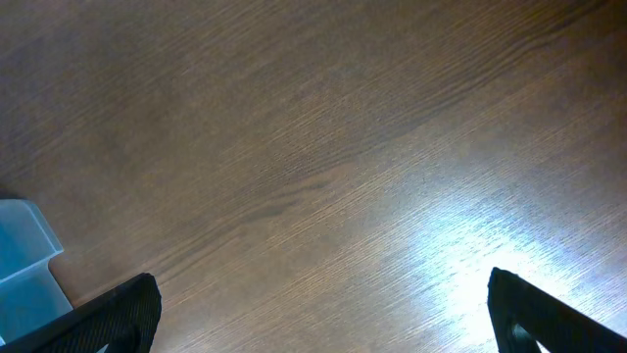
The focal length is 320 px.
find the forward offset of the container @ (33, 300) from the fingertips along the tool axis
Answer in cm. Answer in a sentence.
Looking down the gripper's axis, the fingertips are behind the container by 15.0 centimetres.
sideways and vertical correction to aim the gripper at the container (cm)? Answer in a sentence.
To line the gripper up with the container, it should move 26.5 centimetres left and 16.3 centimetres down.
